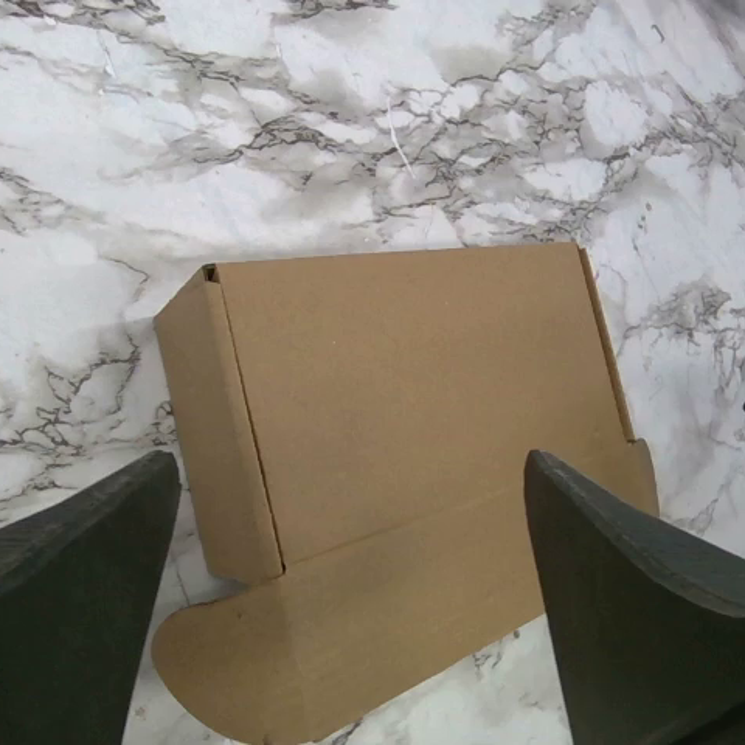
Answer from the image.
In a straight line, how far is the cardboard @ (377, 373) from the fingertips?
1: 0.077 m
2: 0.049 m
3: 0.031 m
4: 0.120 m
=> 1
